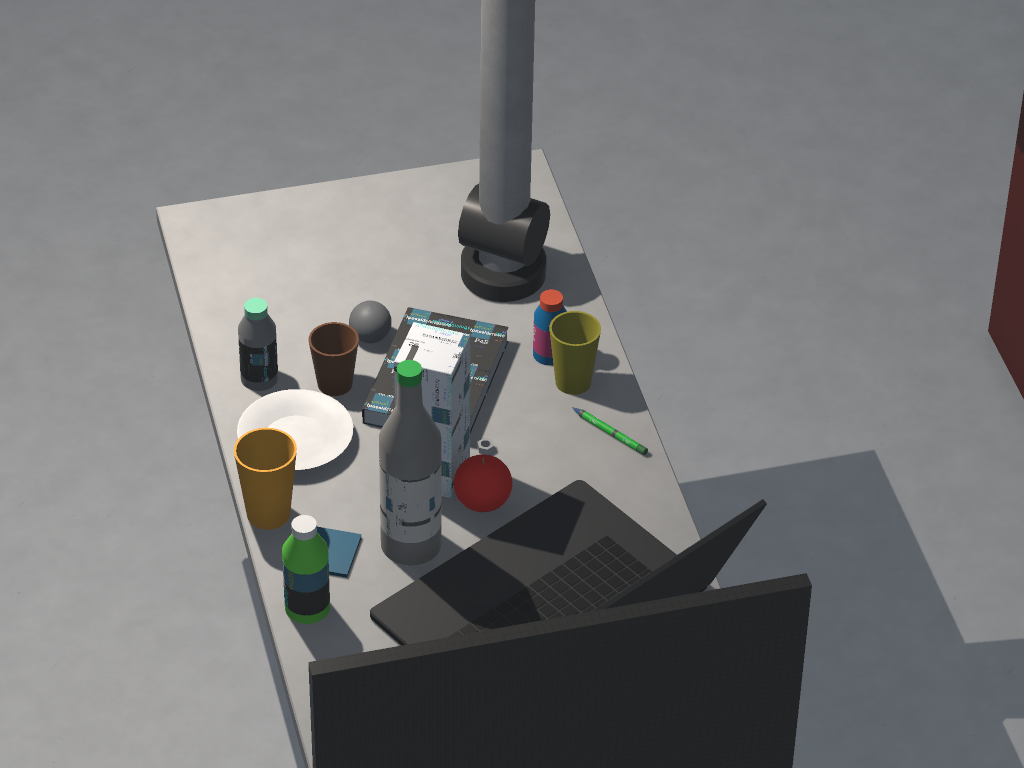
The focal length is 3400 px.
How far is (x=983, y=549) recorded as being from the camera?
5474mm

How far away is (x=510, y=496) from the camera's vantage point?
4.327 metres

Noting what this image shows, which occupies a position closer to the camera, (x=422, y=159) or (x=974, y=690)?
(x=974, y=690)

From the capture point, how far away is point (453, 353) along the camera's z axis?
420.0cm

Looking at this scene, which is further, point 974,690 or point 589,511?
point 974,690

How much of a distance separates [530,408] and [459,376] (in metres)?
0.248

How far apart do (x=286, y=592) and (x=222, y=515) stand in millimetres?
1377

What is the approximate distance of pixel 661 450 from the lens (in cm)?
439.1

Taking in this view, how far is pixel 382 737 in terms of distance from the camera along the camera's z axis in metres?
3.834

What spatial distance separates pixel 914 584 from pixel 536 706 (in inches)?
65.71

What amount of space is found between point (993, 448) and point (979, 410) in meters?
0.092

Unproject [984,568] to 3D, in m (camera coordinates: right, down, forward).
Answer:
(0.756, 0.295, 5.444)

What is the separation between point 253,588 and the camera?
5.391 meters

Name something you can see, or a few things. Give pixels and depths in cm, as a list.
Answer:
- plate (303, 422): 441.4 cm
- pen (611, 431): 440.2 cm

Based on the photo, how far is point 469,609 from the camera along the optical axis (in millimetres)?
4168

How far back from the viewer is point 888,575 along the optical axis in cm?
543.0

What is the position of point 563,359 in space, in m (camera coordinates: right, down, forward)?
(0.067, -0.032, 4.417)

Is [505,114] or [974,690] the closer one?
[505,114]
